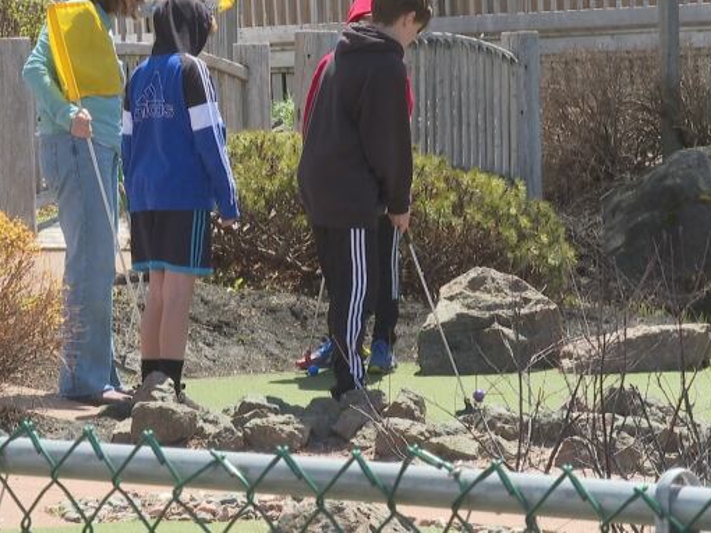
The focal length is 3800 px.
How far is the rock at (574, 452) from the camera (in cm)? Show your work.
Edge pixels: (554, 459), (595, 459)
Actual size: about 13.0 cm
Size in pixels = 595 - 554 = 41 px
Depth = focal length * actual size / size in pixels = 3800 * 13.0 / 41 = 1204.9 cm
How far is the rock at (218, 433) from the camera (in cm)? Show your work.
Edge pixels: (193, 440), (243, 440)
Actual size: about 17.9 cm
Size in pixels = 243 - 193 = 50 px
Depth = focal length * actual size / size in pixels = 3800 * 17.9 / 50 = 1360.4 cm
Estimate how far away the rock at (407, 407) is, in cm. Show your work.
Edge pixels: (383, 412), (426, 411)
Actual size: about 16.0 cm
Size in pixels = sqrt((426 - 383)^2 + (412 - 411)^2) = 43 px
Depth = focal length * actual size / size in pixels = 3800 * 16.0 / 43 = 1414.0 cm
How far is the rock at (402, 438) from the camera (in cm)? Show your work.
Edge pixels: (375, 436), (430, 436)
Actual size: about 19.1 cm
Size in pixels = 430 - 375 = 55 px
Depth = focal length * actual size / size in pixels = 3800 * 19.1 / 55 = 1319.6 cm
